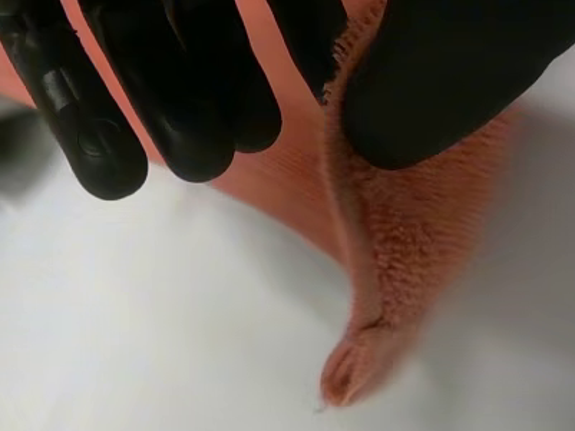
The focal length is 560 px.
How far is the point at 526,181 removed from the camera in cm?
16.4

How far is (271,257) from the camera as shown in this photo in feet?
0.71

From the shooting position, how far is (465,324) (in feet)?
0.55

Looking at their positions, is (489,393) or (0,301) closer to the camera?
(489,393)

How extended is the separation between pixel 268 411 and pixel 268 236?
0.207ft

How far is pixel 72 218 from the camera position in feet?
1.01

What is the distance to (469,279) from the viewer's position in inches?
6.61

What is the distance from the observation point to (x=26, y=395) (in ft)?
0.98

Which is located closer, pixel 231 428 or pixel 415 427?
pixel 415 427

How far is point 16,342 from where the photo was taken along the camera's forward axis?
318 mm

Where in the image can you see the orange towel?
(400, 221)

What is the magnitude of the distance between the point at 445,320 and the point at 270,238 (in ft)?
0.24

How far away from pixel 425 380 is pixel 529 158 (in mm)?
72

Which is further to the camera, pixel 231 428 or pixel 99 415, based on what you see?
pixel 99 415

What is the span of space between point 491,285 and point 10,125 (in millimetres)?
323

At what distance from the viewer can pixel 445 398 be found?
167mm

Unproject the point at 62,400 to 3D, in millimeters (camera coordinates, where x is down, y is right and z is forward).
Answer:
(92, -112, 279)

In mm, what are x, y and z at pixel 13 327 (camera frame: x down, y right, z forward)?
(65, -160, 324)
